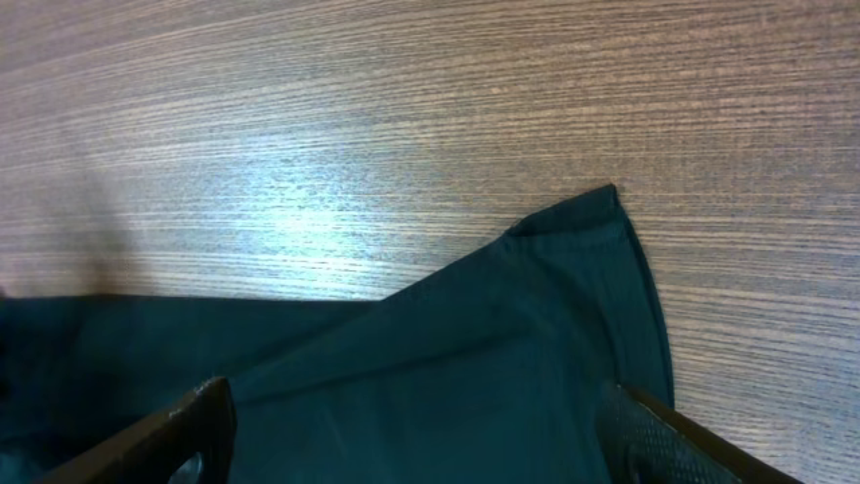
<question>hand lined up w/ the black T-shirt seen at (444, 363) to within 3 cm?</question>
<answer>no</answer>
<question>Along the gripper's pointing direction, would the black T-shirt seen at (444, 363) lie beyond a 20 cm advance?</question>
<answer>no</answer>
